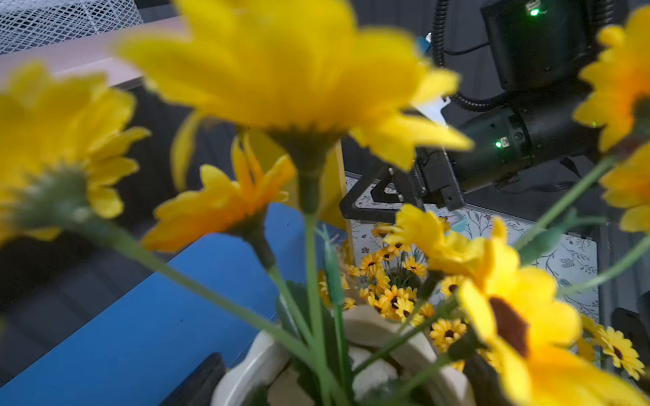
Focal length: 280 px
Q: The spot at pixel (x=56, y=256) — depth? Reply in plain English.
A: From the look of it, the spot at pixel (x=56, y=256) is 0.473 m from the camera.
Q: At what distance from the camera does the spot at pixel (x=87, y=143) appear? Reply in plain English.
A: The spot at pixel (x=87, y=143) has a depth from the camera of 0.083 m.
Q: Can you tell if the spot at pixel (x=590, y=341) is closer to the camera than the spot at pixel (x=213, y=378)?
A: no
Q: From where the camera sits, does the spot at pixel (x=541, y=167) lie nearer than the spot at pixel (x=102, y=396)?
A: yes
